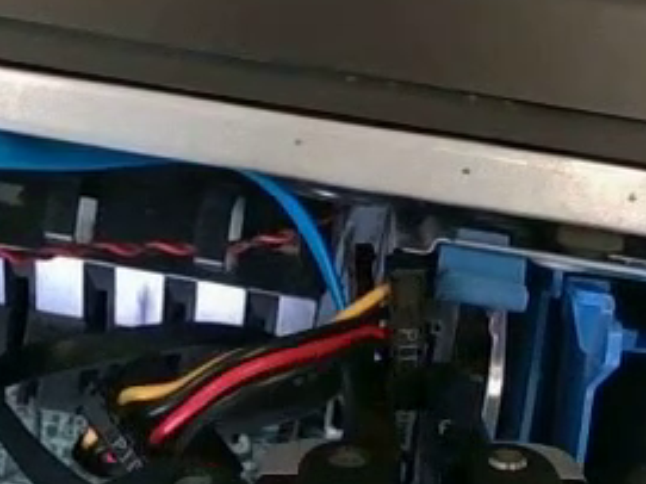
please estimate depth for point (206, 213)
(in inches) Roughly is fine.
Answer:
That's 9 in.
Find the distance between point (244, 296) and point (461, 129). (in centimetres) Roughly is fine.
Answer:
It comes to 10 cm.
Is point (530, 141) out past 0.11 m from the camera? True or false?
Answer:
true
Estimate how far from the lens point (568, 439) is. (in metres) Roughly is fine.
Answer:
Approximately 0.21 m.
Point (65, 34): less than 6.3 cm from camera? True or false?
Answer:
false
